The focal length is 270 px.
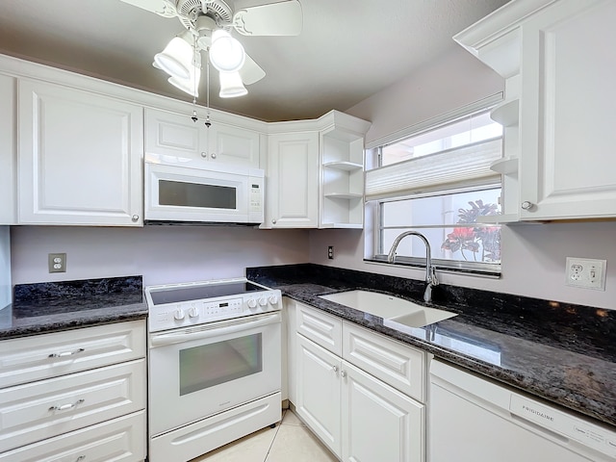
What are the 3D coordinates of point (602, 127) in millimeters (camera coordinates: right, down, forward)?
(904, -318, 838)

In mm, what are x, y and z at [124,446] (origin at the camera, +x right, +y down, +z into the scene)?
(-948, 1113, 1410)

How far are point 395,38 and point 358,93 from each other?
2.04ft

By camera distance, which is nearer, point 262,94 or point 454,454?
point 454,454

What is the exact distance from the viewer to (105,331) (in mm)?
1359

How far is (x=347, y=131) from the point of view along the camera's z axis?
2090mm

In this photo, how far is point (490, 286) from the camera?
56.0 inches

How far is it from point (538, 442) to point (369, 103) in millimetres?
2154

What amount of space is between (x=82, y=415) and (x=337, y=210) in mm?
1918

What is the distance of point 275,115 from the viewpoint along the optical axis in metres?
2.53

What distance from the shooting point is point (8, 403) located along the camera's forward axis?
3.87ft

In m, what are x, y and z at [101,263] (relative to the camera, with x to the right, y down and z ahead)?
(-1.38, 0.22, 1.83)

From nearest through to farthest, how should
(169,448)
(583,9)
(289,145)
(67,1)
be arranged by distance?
(583,9)
(67,1)
(169,448)
(289,145)

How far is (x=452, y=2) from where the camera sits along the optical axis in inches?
49.9

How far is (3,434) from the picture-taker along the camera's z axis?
117cm

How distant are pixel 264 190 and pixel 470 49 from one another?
1.45 m

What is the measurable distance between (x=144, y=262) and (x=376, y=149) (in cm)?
197

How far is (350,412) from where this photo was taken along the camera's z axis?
4.49 ft

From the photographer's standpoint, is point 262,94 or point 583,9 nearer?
point 583,9

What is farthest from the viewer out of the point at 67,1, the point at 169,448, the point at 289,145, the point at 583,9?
the point at 289,145

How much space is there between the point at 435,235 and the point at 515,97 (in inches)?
36.9

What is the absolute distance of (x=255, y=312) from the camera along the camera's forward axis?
5.73 ft

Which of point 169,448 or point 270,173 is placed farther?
point 270,173
